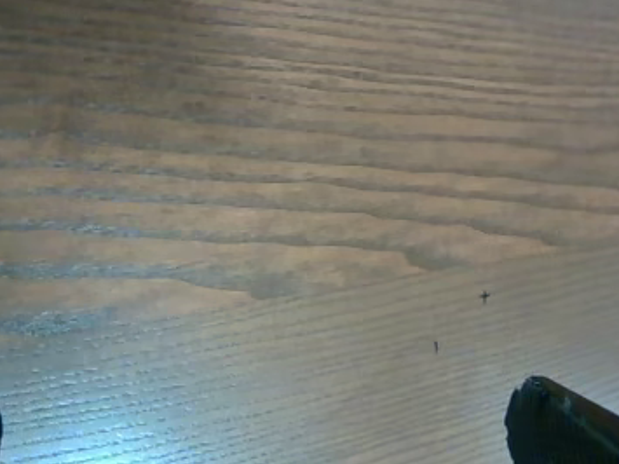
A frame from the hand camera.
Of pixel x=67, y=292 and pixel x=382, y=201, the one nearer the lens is pixel x=67, y=292.
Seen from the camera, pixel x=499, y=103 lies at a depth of 302 millimeters.
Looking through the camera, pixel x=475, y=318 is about 294 millimeters away.
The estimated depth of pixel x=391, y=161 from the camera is 267 millimeters.
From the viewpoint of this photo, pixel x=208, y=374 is 224 millimeters away.
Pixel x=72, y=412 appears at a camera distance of 198 millimeters.
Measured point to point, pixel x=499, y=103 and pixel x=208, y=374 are 201 millimeters apart.
